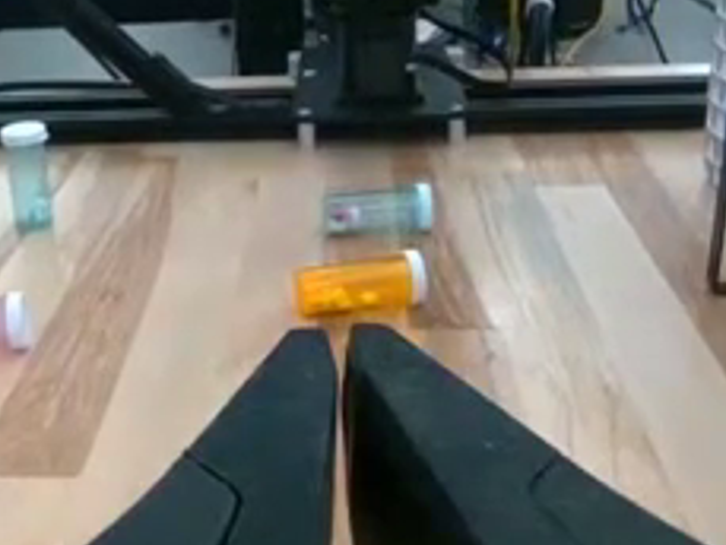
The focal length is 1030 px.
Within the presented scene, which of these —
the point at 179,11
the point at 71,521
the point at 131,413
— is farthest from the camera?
the point at 179,11

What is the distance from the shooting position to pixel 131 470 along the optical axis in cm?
40.2

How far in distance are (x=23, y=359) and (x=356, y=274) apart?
0.550ft

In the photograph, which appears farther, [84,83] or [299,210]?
[84,83]

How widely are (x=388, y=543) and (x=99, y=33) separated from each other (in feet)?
2.299

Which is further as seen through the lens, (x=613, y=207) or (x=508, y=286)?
(x=613, y=207)

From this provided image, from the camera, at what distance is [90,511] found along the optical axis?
38.0 cm

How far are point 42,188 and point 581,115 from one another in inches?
15.20

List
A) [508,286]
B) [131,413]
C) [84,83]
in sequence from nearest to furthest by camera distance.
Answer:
[131,413]
[508,286]
[84,83]

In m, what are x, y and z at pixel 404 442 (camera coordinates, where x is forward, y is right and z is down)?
(0.080, 0.003, 0.013)

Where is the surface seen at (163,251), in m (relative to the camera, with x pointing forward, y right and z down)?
(0.583, -0.116, -0.012)

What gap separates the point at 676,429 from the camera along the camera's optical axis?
0.429 meters

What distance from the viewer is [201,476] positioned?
72mm

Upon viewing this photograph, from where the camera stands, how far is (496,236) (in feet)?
1.959

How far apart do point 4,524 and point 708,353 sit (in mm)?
311

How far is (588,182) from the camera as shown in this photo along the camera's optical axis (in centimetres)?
66.3

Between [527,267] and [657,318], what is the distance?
0.076 meters

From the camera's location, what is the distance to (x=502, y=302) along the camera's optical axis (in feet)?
1.721

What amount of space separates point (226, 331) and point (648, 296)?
210mm

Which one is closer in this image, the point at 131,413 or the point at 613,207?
the point at 131,413

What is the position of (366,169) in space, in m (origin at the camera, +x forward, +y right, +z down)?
(0.695, 0.001, -0.070)

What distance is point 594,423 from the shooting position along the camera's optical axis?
43.3 cm

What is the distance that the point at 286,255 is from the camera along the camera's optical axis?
0.576 m
